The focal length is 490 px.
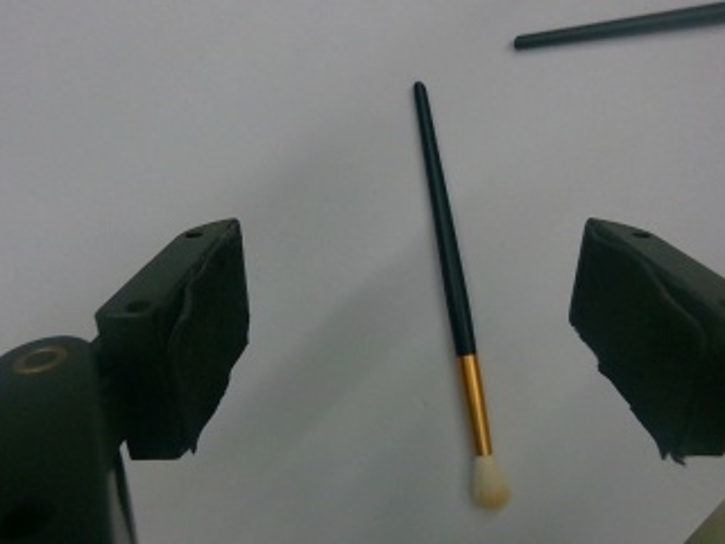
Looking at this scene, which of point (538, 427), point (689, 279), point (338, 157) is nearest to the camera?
point (689, 279)

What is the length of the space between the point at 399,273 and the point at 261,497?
3.74 inches

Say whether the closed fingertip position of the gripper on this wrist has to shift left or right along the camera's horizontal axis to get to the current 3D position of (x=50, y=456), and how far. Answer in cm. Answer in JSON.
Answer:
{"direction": "left", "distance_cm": 4.3}

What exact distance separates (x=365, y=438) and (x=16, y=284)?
5.68 inches

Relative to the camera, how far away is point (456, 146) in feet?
0.65

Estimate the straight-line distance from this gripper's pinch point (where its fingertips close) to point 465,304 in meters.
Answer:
0.08

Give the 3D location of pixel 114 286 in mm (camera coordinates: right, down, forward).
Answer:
(-94, 6, 190)

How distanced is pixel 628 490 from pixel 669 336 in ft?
0.41

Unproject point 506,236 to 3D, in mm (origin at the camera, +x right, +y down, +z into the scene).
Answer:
(57, -14, 191)

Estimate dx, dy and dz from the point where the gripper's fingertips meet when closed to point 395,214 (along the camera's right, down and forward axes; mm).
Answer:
(5, -18, 86)

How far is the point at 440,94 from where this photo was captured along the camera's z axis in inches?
7.98

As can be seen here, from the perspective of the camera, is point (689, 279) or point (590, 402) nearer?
point (689, 279)

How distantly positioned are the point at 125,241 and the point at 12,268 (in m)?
0.04

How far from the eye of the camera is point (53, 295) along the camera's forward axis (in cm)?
18.9

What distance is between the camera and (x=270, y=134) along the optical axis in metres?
0.20

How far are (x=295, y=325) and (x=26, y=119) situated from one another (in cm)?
13.9

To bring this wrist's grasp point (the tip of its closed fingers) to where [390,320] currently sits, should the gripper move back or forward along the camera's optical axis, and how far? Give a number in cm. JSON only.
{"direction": "forward", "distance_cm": 7.9}

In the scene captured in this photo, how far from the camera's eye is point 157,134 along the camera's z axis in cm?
20.1

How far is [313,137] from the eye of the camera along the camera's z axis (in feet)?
0.66

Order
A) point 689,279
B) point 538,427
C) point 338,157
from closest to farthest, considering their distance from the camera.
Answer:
point 689,279 < point 538,427 < point 338,157

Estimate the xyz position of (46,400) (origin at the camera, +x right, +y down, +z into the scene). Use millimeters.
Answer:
(-41, 17, 64)

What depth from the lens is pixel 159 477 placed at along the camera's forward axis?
0.579ft

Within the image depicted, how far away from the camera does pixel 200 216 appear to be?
19.4cm

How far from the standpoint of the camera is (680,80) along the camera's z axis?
202 millimetres

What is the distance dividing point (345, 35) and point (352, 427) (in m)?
0.16

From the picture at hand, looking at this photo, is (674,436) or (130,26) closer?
(674,436)

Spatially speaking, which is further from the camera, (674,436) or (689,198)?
(689,198)
